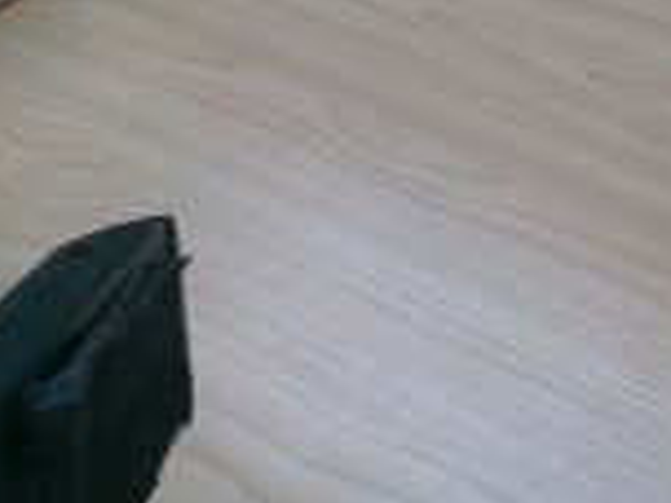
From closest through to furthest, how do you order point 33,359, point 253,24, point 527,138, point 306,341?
point 33,359
point 306,341
point 527,138
point 253,24

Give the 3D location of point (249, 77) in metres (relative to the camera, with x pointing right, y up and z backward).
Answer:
(-0.031, 0.066, -0.366)

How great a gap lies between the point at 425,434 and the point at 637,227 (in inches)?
3.67

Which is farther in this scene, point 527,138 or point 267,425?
point 527,138

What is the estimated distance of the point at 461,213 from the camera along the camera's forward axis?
301mm

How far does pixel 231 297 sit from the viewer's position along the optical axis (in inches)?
11.62

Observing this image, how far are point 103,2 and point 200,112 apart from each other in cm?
9.7

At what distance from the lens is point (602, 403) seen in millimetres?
246

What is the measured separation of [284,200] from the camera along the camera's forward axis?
1.047ft

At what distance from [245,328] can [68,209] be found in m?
0.087

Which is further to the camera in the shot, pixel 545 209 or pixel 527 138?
pixel 527 138

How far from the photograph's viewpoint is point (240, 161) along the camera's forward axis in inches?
13.19

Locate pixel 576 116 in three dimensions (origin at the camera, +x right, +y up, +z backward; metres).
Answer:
(0.083, 0.046, -0.321)

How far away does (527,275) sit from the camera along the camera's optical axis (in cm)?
27.9

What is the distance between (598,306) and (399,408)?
0.063 meters

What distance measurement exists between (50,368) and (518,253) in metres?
0.226

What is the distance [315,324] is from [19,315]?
20.6cm

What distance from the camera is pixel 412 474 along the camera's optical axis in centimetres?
24.4

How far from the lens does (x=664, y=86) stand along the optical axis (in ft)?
1.061

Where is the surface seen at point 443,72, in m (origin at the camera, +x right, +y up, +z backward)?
(0.040, 0.066, -0.349)

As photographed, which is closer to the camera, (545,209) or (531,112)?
(545,209)

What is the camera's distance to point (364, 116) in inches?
13.41

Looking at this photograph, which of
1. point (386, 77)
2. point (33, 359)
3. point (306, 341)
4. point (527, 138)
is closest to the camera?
point (33, 359)
